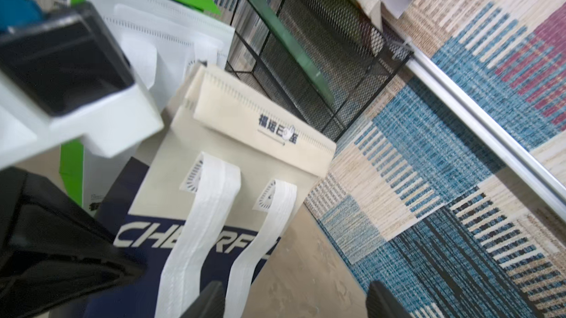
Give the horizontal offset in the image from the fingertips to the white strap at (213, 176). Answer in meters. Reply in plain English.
With respect to the gripper tips, the lateral displacement of the white strap at (213, 176) is 0.047 meters to the left.
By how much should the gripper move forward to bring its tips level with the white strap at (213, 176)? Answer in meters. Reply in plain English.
Only counting the approach direction, the white strap at (213, 176) is forward of the fingertip plane by 0.052 meters.
